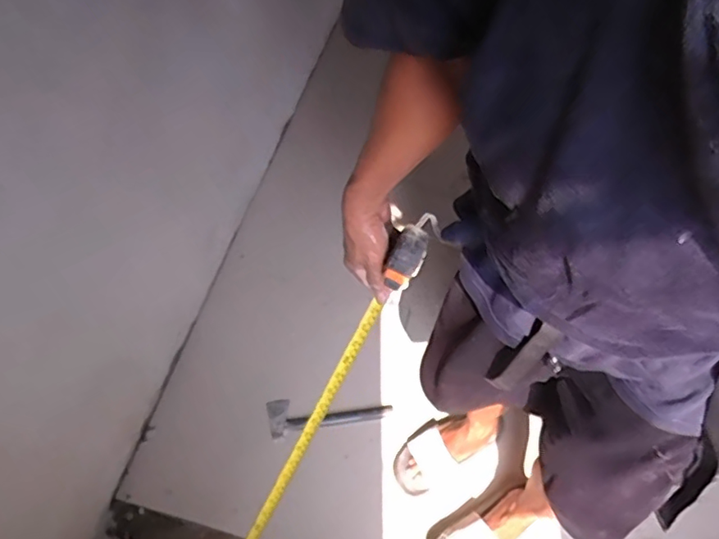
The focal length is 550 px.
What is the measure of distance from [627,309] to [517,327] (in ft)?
0.717

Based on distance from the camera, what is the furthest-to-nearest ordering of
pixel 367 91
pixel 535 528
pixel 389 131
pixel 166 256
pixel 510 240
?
1. pixel 367 91
2. pixel 166 256
3. pixel 535 528
4. pixel 389 131
5. pixel 510 240

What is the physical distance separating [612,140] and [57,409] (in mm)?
1013

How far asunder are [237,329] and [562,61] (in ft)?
3.933

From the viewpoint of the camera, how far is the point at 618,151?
0.843ft

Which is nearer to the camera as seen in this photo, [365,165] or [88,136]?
[365,165]

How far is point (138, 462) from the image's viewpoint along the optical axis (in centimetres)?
118.4

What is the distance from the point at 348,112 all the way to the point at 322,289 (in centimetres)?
56.0

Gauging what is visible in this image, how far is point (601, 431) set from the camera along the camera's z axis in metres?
0.599

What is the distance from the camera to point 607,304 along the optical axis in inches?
14.25

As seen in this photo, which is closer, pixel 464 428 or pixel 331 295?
pixel 464 428

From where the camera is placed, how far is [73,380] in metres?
1.005

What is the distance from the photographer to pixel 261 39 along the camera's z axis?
1.447 m

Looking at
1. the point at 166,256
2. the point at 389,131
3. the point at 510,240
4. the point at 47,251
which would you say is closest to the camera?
the point at 510,240

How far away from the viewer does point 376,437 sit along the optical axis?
121.2cm

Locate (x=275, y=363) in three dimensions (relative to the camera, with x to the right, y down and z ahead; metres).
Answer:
(-0.202, 0.227, 1.317)

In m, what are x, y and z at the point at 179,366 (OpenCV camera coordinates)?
(-0.424, 0.228, 1.280)

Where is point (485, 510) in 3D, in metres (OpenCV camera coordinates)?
(0.251, 0.481, 1.085)

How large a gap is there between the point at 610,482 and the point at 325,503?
688 millimetres

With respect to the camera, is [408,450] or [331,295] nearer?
[408,450]

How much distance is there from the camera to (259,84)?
57.99 inches

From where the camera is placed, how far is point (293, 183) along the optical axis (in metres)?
1.584

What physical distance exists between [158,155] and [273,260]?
41.3cm
